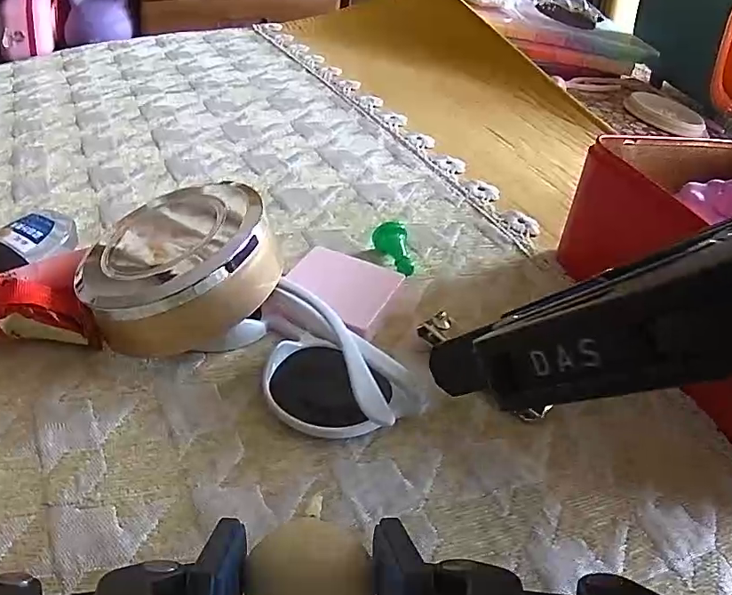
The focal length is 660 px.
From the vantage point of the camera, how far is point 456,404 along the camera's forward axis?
0.757ft

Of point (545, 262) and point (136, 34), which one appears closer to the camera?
point (545, 262)

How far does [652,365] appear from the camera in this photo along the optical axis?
11.5 centimetres

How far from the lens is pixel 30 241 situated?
25.7 centimetres

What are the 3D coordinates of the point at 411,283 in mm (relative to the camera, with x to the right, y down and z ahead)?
(20, -6, 287)

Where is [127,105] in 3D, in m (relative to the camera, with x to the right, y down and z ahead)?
(-0.160, -0.135, 0.424)

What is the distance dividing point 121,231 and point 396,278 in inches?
4.33

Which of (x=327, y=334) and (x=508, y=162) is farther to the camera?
(x=508, y=162)

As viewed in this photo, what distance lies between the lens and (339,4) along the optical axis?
5.219 ft

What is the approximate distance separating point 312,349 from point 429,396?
44 millimetres

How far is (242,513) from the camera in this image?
18.4cm

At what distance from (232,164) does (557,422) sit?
0.228 meters

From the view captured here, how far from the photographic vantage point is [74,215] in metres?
0.307

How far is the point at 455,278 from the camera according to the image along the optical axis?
0.294 metres

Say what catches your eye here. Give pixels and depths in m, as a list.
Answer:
- blue label (23,239): 0.257 m
- small beige ball (309,589): 0.128 m
- red wrapper (7,306): 0.214 m
- mirrored lid (179,282): 0.211 m

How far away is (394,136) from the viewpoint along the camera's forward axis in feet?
1.365

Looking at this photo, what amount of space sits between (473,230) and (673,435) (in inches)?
5.69

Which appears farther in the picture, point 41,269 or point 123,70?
point 123,70
